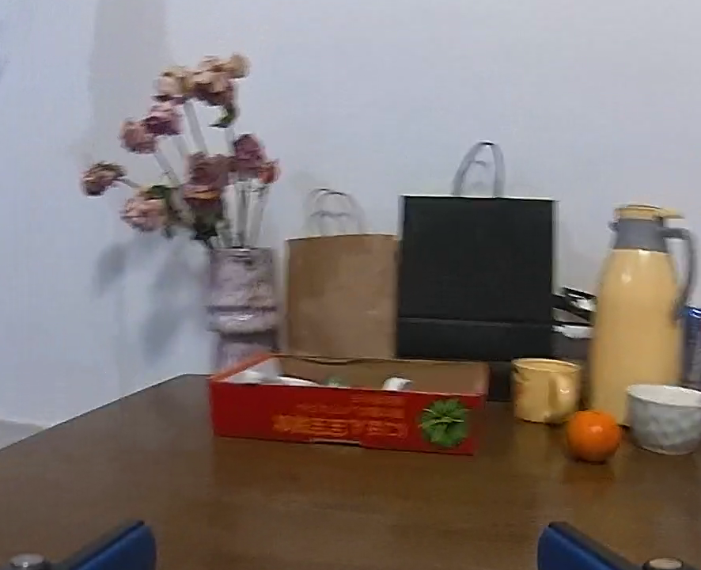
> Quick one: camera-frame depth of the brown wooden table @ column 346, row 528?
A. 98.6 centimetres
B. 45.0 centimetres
B
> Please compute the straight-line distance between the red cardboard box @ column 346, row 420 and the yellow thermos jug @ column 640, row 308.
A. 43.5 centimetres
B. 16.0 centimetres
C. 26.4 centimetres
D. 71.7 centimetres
A
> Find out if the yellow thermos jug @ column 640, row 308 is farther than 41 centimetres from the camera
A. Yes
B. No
A
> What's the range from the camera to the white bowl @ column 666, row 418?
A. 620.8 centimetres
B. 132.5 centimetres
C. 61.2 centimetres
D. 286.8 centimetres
C
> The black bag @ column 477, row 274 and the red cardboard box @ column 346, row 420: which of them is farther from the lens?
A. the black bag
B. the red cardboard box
A
